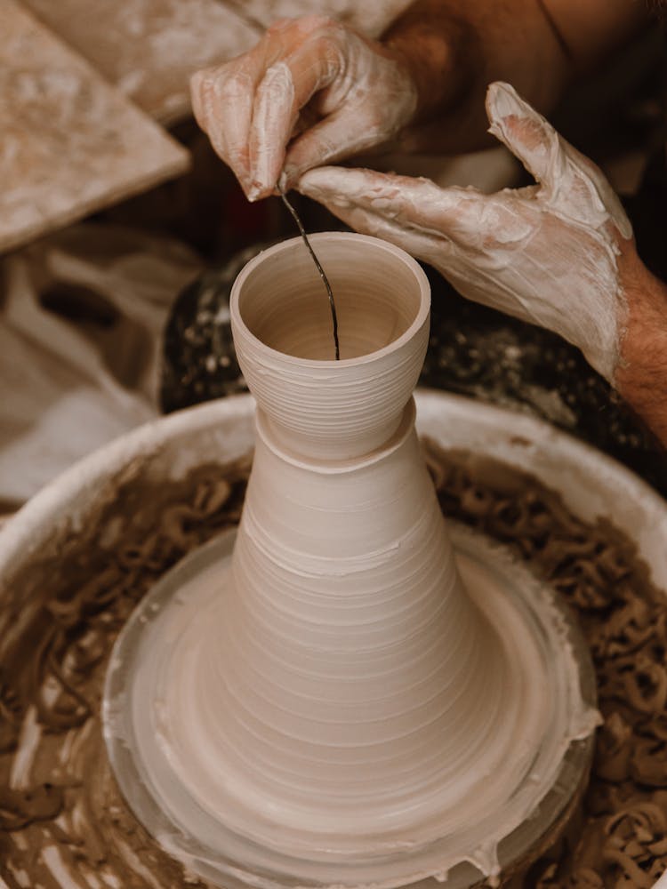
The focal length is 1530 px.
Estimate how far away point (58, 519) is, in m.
0.906
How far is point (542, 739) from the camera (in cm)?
80.2
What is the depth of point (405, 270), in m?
0.726
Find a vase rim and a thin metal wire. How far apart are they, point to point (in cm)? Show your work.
Vase rim: pixel (334, 363), depth ≈ 67.3 cm
Thin metal wire: pixel (318, 269), depth ≈ 74.4 cm
Offset in the image plane ≈ 5.0 cm
Depth offset = 74.4 - 67.3 = 7.1 cm
Distance = √(offset in the image plane² + depth offset²) = √(5.0² + 7.1²) = 8.7 cm
